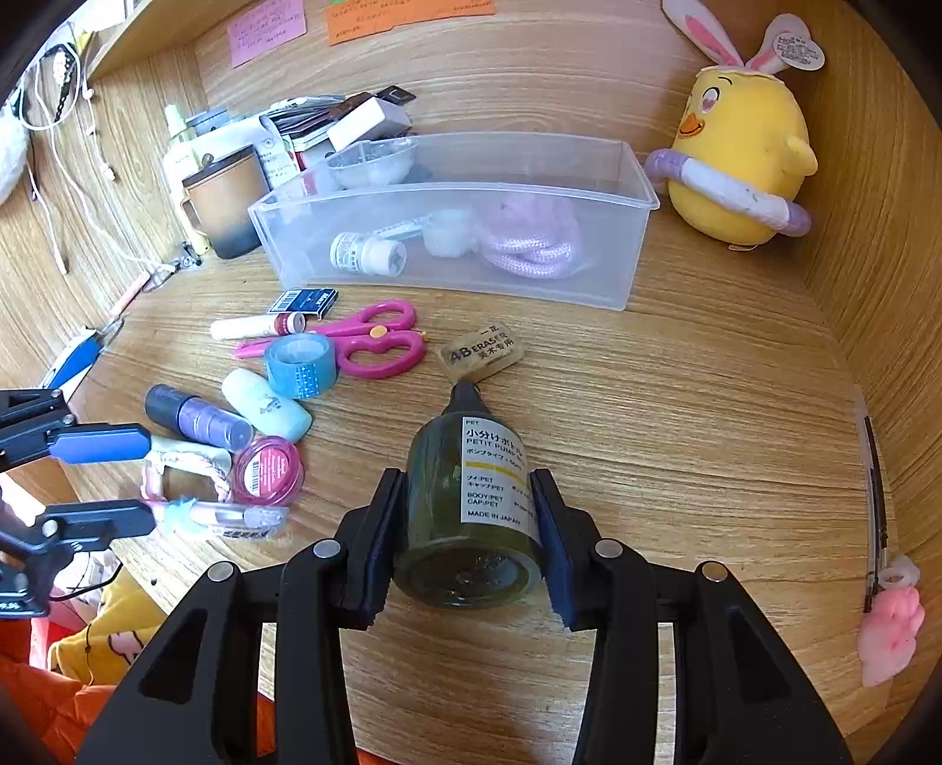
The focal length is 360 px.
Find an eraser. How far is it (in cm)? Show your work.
Position in the image: (481, 353)
Edge pixels: (445, 368), (520, 339)
Size in the image = sqrt((520 - 445)**2 + (368 - 339)**2) = 80 px
Physical size ~ 4.1 cm
Depth = focal length * physical size / size in the image = 360 * 4.1 / 80 = 18.4 cm
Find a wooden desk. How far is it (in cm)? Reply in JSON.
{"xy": [677, 424], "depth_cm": 14.9}
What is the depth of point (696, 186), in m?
0.193
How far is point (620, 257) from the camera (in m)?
0.172
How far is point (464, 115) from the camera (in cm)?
33.7
